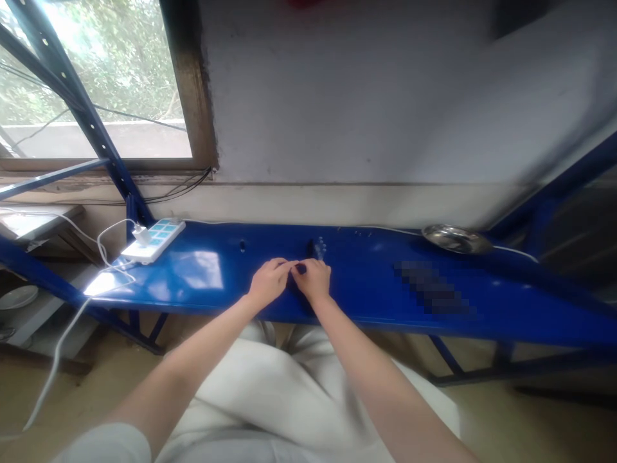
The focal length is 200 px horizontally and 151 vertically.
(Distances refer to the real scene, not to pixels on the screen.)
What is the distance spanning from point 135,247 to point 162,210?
23.7 centimetres

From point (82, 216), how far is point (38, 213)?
0.12 meters

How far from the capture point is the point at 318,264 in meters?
0.47

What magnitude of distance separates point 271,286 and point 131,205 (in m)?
0.57

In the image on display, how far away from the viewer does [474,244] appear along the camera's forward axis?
797mm

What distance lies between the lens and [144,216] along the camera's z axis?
58.2 cm

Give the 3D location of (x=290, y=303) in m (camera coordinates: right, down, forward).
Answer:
(-0.038, 0.204, 0.441)

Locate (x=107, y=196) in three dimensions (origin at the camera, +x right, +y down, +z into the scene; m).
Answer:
(-0.678, -0.167, 0.521)

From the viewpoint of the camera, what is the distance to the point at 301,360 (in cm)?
42.6

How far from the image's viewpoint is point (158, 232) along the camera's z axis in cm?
51.2

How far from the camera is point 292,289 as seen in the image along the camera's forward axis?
446mm

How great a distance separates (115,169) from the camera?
1.466 ft

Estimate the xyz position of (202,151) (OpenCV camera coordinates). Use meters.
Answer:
(-0.288, -0.299, 0.507)

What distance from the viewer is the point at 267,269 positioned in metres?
0.41

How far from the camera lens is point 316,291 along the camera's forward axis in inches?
16.85

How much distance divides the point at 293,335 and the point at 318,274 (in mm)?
267
